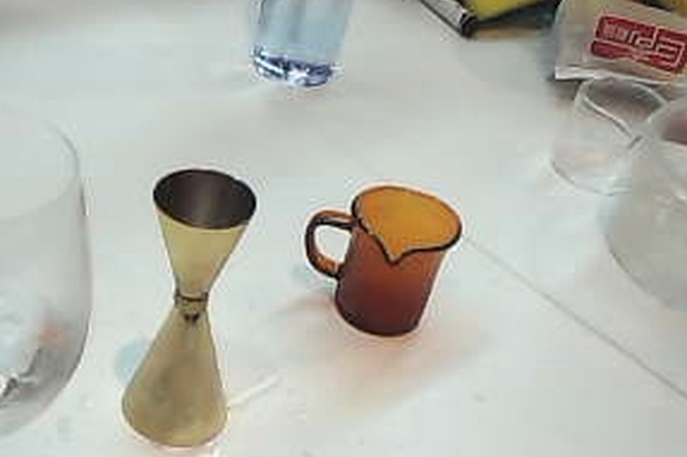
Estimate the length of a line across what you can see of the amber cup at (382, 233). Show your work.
Real size ≈ 7.6 cm
Opposite edges: (342, 314), (405, 188)
Size in pixels = √((405 − 342)² + (314 − 188)²) = 141 px
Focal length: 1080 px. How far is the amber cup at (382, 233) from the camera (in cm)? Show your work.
Distance from the camera = focal length × real size / size in pixels = 1080 × 7.6 / 141 = 58.2 cm
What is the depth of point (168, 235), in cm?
44.3
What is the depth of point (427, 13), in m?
0.89
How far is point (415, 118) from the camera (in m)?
0.77
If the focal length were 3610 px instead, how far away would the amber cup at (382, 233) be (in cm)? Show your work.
Distance from the camera = focal length × real size / size in pixels = 3610 × 7.6 / 141 = 194.6 cm
